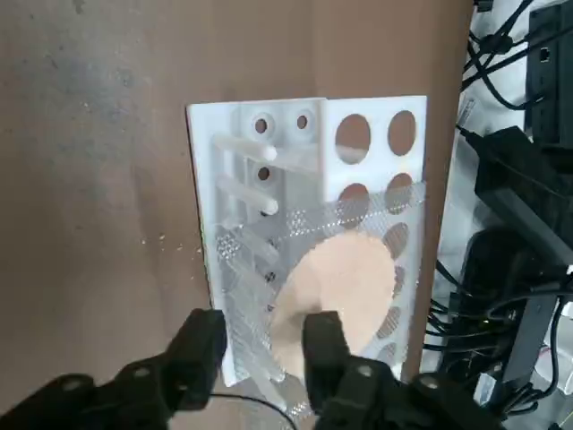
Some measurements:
Question: Am I right that the spot at x=111, y=210 is closer to the camera than the spot at x=387, y=65, or not? Return a boolean.
Answer: True

Question: Where along the depth axis is the spot at x=152, y=306, counting from the camera (inches)? Digits only.
Answer: 9.3

Question: Depth estimate for the spot at x=156, y=191, please. Answer in inches. Digits only.
Answer: 8.5

Question: Give the depth of the spot at x=158, y=30 relative to the camera. Answer in inches. Digits only.
Answer: 7.5

Question: I'm wondering how far the spot at x=387, y=65 is from the spot at x=97, y=346. Answer in inches. Digits only.
Answer: 11.7

Question: Give the depth of the spot at x=84, y=308 relative to the camera. Answer in inches. Digits only.
Answer: 8.4

Question: Range to the spot at x=97, y=346 (inches)? Digits only.
Answer: 8.8

